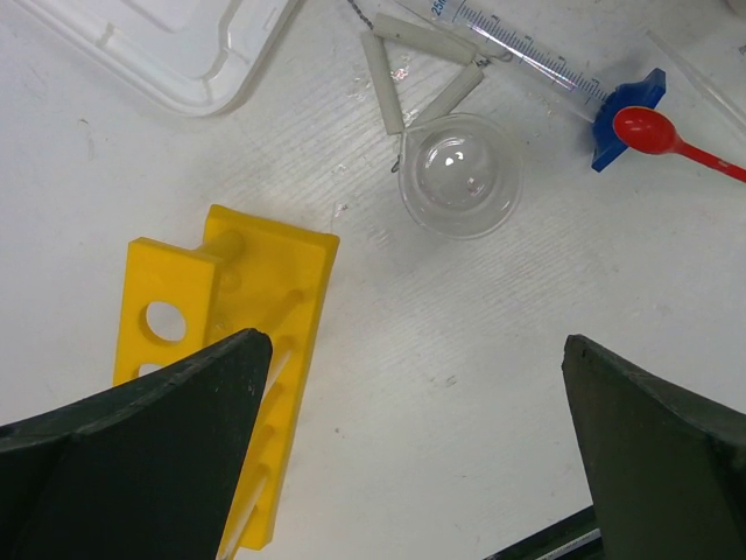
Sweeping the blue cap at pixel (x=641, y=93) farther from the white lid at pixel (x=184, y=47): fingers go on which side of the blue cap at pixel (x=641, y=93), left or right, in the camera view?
left
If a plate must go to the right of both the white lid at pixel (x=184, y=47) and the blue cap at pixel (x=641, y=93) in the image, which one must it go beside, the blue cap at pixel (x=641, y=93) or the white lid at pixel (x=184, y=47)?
the blue cap
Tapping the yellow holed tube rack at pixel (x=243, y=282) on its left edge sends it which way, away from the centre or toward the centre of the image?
toward the centre
